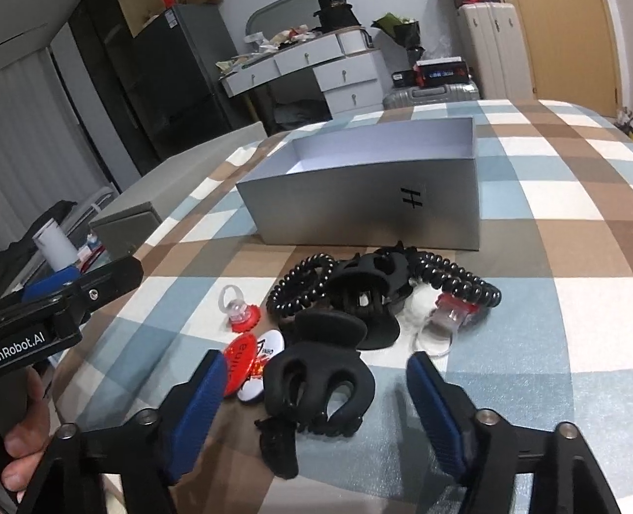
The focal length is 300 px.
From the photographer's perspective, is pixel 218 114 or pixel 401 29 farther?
pixel 218 114

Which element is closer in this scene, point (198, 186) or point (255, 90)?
point (198, 186)

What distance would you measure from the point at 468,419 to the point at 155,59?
8.176ft

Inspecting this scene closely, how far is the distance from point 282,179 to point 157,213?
13.63 inches

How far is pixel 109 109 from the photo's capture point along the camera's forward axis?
211.3cm

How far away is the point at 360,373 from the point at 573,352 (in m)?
0.107

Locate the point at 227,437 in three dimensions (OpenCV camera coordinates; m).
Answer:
(-0.047, 0.094, 0.133)

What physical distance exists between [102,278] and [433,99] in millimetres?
1445

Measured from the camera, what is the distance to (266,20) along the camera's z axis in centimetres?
165.0

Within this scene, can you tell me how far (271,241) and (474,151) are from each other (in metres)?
0.182

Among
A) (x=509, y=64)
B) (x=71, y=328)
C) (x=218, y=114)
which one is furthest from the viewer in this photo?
(x=218, y=114)

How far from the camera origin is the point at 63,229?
4.206 ft

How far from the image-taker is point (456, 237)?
0.181 metres

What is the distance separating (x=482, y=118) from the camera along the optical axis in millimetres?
385

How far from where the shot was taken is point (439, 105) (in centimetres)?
49.5

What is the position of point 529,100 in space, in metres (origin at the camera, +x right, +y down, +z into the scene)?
(0.401, -0.305, 0.413)

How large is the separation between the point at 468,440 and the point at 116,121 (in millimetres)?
3166

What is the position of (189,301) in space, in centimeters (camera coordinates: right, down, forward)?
(-11.1, 3.8, 24.7)

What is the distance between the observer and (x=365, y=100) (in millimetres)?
1537

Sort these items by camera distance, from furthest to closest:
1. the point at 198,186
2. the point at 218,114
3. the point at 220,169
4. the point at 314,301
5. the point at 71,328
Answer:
1. the point at 218,114
2. the point at 220,169
3. the point at 198,186
4. the point at 314,301
5. the point at 71,328

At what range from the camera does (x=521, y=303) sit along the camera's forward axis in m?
0.136

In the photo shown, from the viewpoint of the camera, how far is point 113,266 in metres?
0.132

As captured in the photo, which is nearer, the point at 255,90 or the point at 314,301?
the point at 314,301
